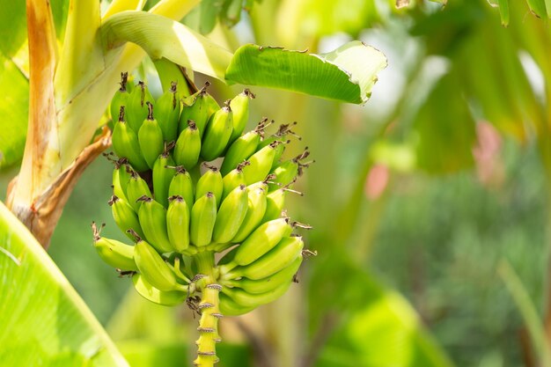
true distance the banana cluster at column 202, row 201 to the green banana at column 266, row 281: 0.6ft.
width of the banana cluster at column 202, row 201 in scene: 1.2ft.
